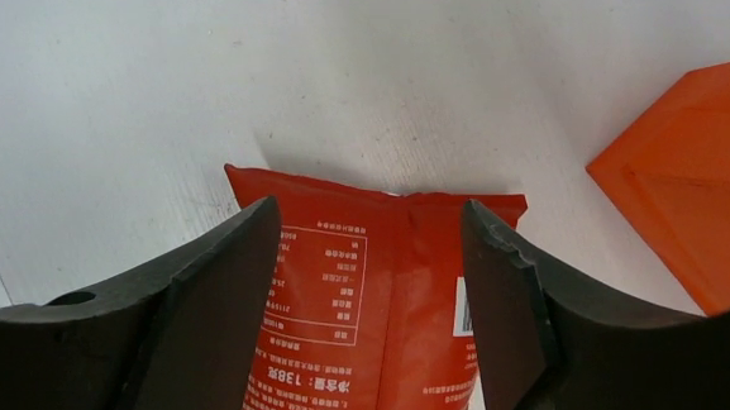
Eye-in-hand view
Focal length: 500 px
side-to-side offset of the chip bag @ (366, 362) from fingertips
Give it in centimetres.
0.6 centimetres to the left
